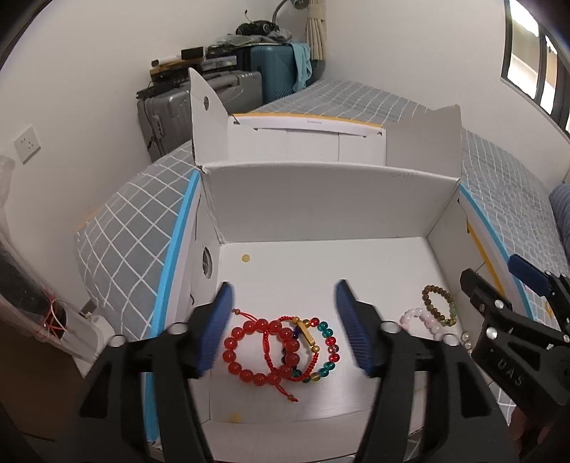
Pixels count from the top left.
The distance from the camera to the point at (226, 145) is 15 inches.
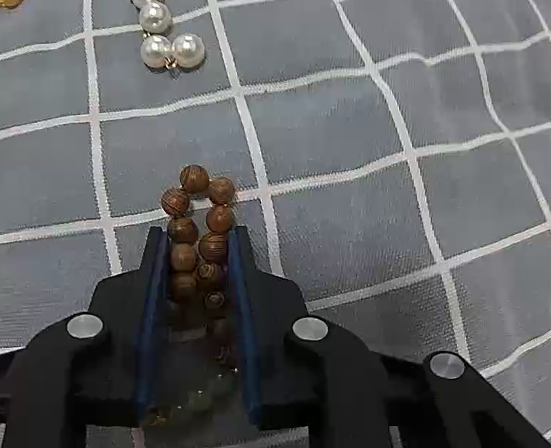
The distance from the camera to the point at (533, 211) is 6 inches.
